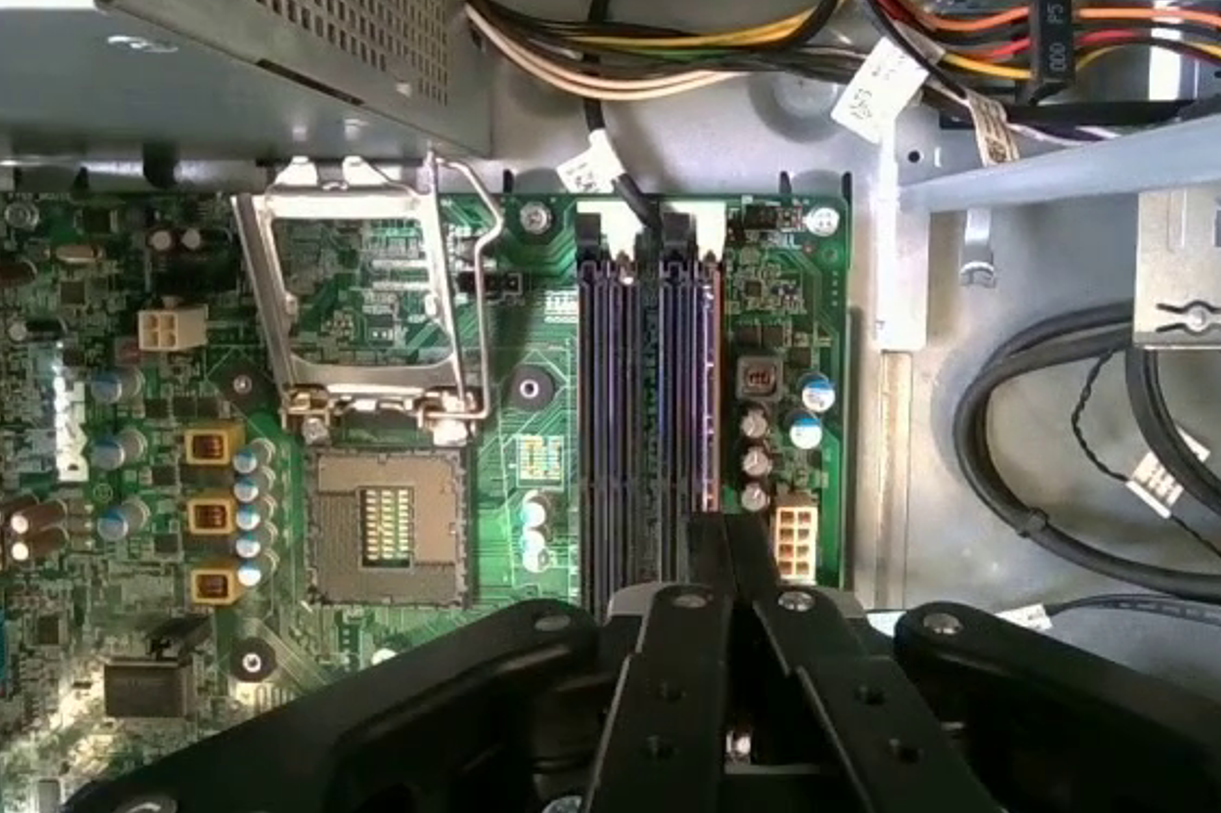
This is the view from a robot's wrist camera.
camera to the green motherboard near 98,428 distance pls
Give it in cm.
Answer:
Roughly 22.1 centimetres from the viewpoint.
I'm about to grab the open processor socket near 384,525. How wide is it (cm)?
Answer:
It's about 3.8 centimetres across.
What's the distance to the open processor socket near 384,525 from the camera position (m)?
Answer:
I'd estimate 0.223 metres.
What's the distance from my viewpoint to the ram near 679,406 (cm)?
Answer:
It's 21.3 centimetres away.
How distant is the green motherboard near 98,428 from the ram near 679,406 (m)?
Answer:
About 0.152 metres.
